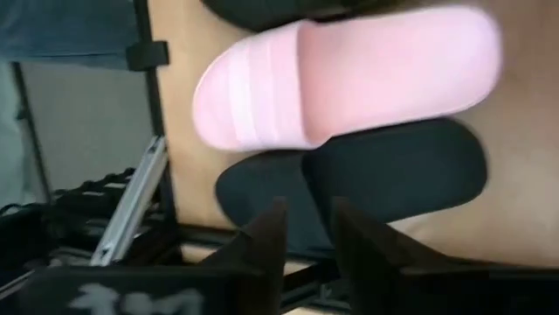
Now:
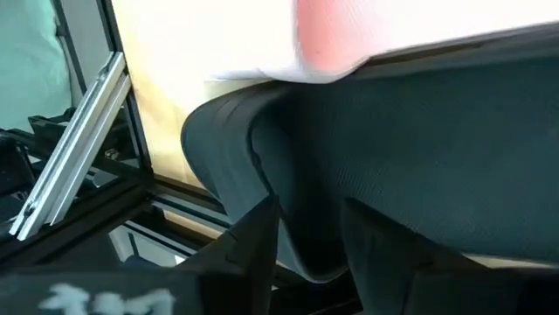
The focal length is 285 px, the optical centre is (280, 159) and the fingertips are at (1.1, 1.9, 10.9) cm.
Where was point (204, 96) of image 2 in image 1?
[227, 163]
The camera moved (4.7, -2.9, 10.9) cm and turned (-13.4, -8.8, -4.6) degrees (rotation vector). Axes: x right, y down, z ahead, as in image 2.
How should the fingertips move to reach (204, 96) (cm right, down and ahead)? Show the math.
Same point in image 1: (227, 163)
Lens distortion: small
Without the rotation = (227, 163) rotated by (13.4, 8.8, 4.6) degrees = (273, 93)
Shift in x = 273 - 204 = 69 px
Pixels from centre = 273 - 280 = -7 px
Depth = (focal length × move right - pixels from centre × move ahead) / shift = (285 × 4.7 - (-7) × 10.9) / 69 = (1339.5 - (-76.3)) / 69 = 1415.8 / 69 = 20.5 cm
Right of the camera = (x - centre x) × depth / focal length = (204 - 280) × 20.5 / 285 = -5.5 cm
Down from the camera = (y - centre y) × depth / focal length = (96 - 159) × 20.5 / 285 = -4.5 cm
From the fingertips = (right, down, depth) - fingertips = (-5.5, -4.5, 20.5) - (1.1, 1.9, 10.9) = (-6.6, -6.4, 9.6) cm
Would closing now pinch that exact spot? no
